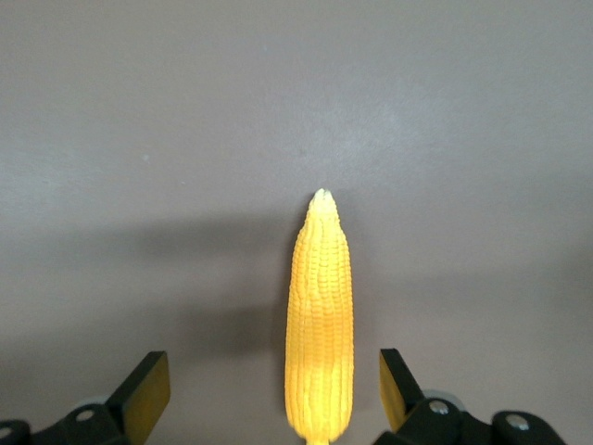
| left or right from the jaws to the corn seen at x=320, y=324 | right |
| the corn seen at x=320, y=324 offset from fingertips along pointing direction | 6.6 centimeters |
